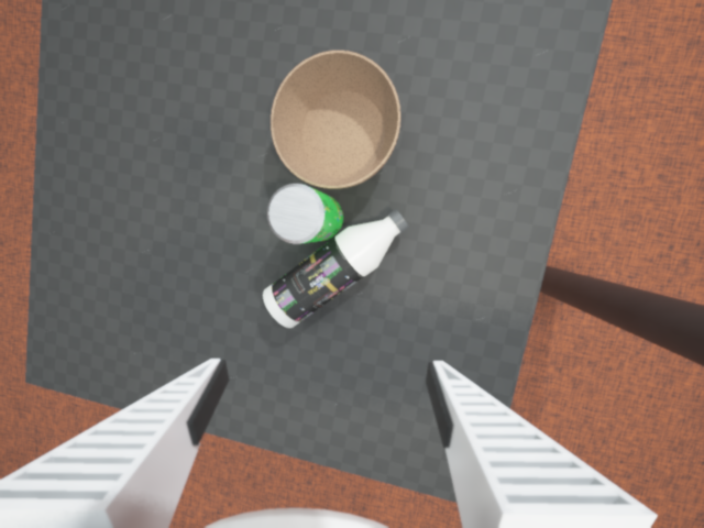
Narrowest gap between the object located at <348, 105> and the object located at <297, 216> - 6 millimeters
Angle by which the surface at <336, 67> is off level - 75 degrees
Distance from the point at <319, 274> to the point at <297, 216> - 91 millimeters
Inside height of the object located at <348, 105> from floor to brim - 61 millimeters
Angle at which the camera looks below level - 79 degrees
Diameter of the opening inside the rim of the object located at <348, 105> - 155 millimeters
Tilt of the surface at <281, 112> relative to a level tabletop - 81 degrees
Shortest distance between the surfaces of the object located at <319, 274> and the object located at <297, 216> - 5 millimeters
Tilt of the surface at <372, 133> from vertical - 90 degrees
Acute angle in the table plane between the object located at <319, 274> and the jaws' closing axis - 37 degrees
